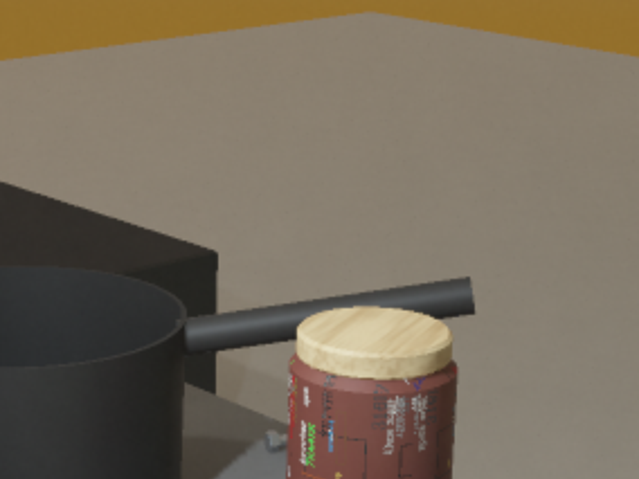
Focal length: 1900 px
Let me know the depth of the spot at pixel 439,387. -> roughly 98.8 cm
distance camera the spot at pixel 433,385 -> roughly 98.5 cm
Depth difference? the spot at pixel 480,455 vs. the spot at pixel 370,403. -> roughly 192.7 cm
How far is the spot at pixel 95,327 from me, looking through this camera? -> roughly 120.7 cm
